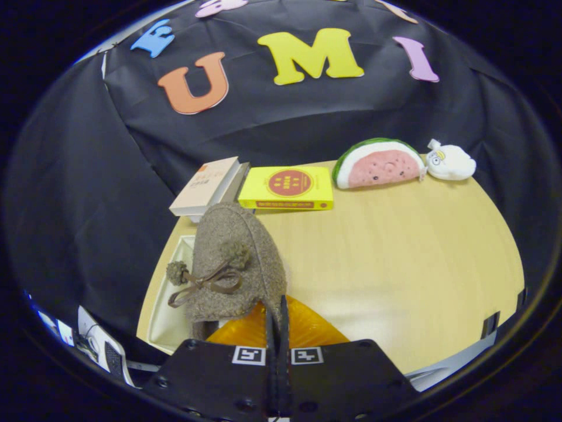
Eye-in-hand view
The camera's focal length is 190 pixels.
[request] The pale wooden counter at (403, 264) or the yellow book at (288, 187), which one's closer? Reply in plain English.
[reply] The pale wooden counter is closer.
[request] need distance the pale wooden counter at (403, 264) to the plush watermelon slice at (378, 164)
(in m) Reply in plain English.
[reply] About 0.324m, straight-line.
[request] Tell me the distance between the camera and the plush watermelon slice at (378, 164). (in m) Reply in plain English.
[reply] I'd estimate 0.482m.
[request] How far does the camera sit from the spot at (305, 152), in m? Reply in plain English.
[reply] Maybe 0.810m.
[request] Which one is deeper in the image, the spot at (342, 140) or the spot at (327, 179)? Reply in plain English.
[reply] Probably the spot at (342, 140).
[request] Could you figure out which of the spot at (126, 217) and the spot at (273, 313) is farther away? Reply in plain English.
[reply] Farther: the spot at (126, 217)
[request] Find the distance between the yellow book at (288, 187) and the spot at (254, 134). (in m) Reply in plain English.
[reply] I'd say 0.401m.
